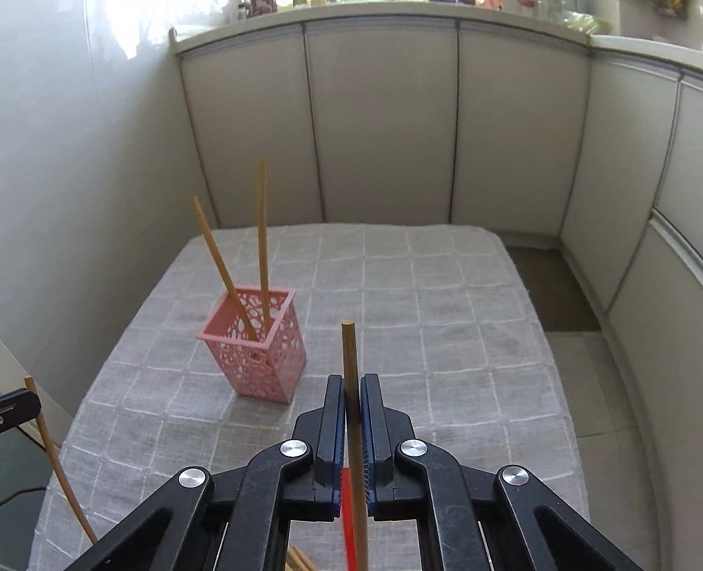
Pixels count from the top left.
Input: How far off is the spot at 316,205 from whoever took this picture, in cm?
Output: It's 97.1 cm away.
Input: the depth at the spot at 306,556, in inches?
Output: 8.0 in.
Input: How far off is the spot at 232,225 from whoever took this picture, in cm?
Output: 104.5 cm.
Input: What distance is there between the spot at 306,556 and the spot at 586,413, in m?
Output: Approximately 0.664 m.
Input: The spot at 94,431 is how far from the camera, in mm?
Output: I'd say 276 mm.
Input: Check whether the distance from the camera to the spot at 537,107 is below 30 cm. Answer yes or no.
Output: No.
